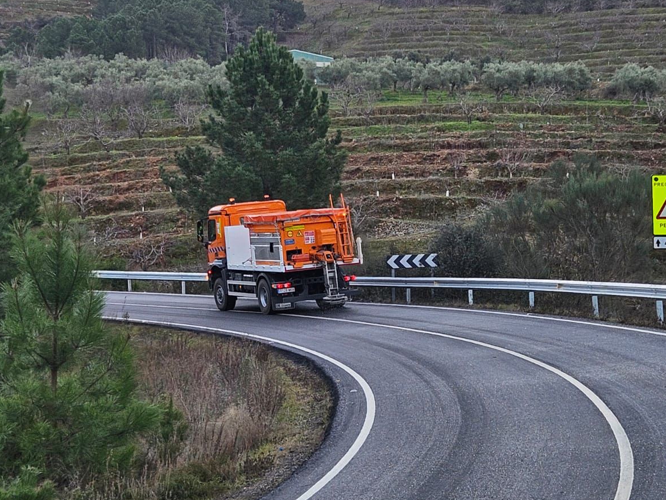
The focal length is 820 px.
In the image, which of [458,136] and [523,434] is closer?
[523,434]

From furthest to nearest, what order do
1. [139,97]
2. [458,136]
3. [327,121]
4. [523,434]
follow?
1. [139,97]
2. [458,136]
3. [327,121]
4. [523,434]

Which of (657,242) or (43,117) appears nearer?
(657,242)

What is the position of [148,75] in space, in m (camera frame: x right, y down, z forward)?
(-16.35, -15.48, 72.83)

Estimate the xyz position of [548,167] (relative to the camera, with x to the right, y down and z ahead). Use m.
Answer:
(11.26, -4.32, 42.55)

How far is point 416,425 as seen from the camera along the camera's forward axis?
958cm

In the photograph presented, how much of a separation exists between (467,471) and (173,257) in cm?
3388

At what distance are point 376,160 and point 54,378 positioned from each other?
4101 cm

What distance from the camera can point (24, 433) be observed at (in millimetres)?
7974

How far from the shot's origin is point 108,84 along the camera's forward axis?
6669 cm

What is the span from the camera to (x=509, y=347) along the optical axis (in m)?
14.7

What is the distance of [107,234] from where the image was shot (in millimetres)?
42884

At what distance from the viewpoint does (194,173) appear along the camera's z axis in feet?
112

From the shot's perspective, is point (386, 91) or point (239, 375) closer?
point (239, 375)

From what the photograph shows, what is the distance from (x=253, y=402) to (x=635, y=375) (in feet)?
17.5

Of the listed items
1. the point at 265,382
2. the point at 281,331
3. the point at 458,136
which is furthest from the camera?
the point at 458,136

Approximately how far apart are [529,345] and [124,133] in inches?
2007

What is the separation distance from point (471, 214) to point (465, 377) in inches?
1098

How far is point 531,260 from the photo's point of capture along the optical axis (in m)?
24.9

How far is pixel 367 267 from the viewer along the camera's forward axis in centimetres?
2893

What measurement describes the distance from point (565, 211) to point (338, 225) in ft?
21.9

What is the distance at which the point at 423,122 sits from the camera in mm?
56050

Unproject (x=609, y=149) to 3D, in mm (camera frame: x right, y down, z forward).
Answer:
(15721, -5696, 46115)
